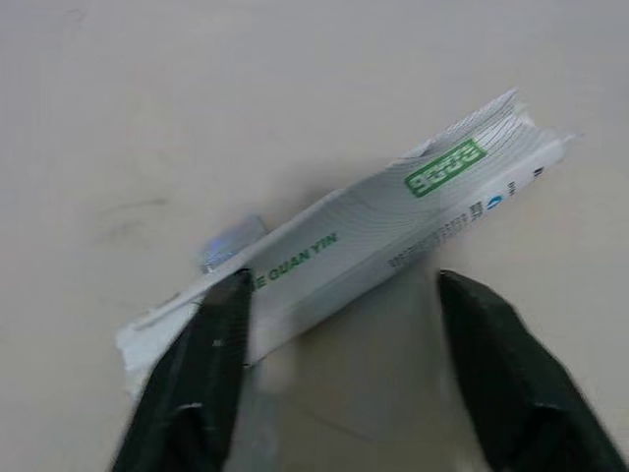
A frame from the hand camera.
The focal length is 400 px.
### Along the viewing direction, how far away is point (200, 366)? (in centimeters)
It's 7.2 centimetres away.

### Along the viewing direction, how far away is point (422, 192)? (in centimeters)
It's 10.8 centimetres away.

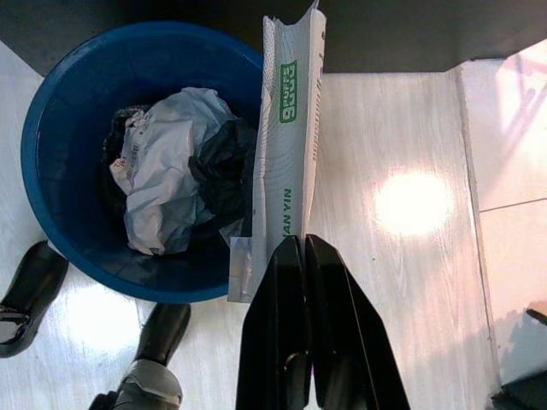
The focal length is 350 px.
### Along the viewing direction, how far away is point (316, 254)? (in centimeters)
It's 9.2 centimetres away.

### Along the viewing direction, how far away is point (517, 153)? (in centimeters)
It's 77.9 centimetres away.

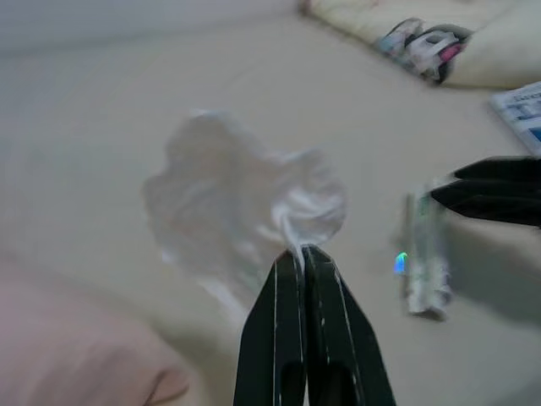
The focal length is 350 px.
### Along the viewing direction, how far away is point (52, 327)? (in centimeters)
It's 17.6 centimetres away.

### Along the viewing direction, how far away is point (443, 287)? (in centimeters)
It's 24.6 centimetres away.

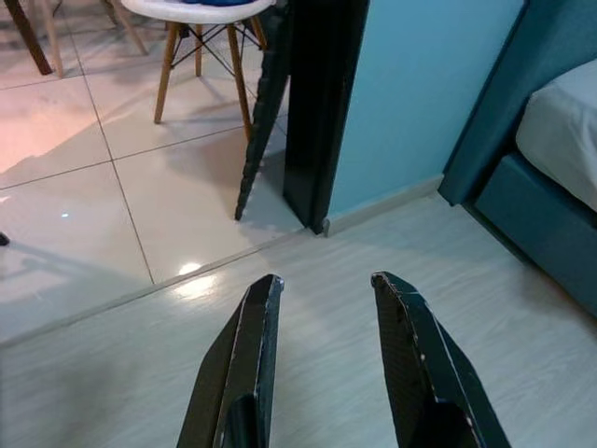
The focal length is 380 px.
### Along the viewing direction, how far away is point (463, 107)? (in centimeters)
It's 95.1 centimetres away.

### Along the viewing direction, how far away is point (437, 163)? (in centimeters)
It's 109.2 centimetres away.

